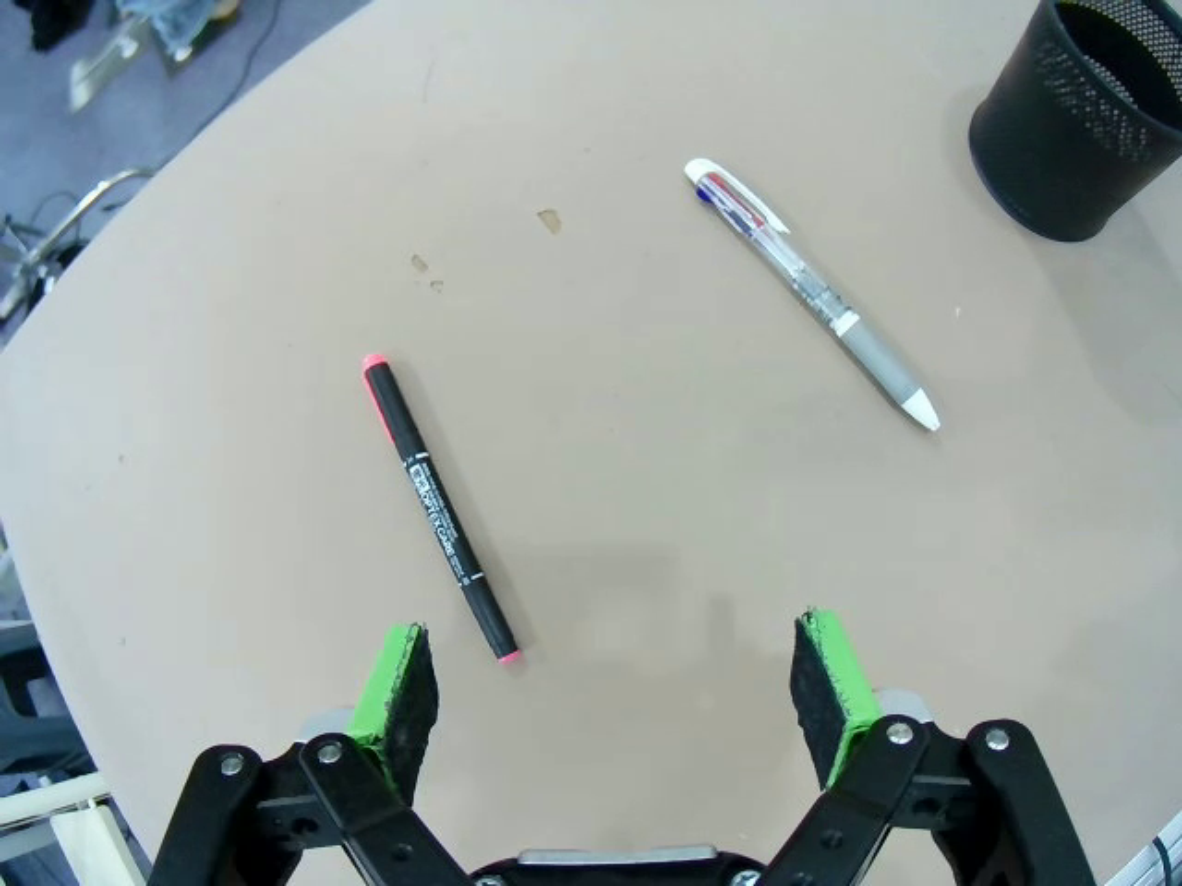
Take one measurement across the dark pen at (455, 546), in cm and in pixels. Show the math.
Real size ≈ 13.1 cm
Edges: (369, 358), (508, 660)
Apparent size = √((508 − 369)² + (660 − 358)²) = 332 px
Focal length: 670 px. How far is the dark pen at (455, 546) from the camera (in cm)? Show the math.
Depth = focal length × real size / apparent size = 670 × 13.1 / 332 = 26.4 cm
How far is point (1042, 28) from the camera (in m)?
0.152
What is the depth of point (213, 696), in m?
0.265
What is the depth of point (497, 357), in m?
0.260
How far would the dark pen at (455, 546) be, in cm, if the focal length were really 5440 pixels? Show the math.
Depth = focal length × real size / apparent size = 5440 × 13.1 / 332 = 214.7 cm
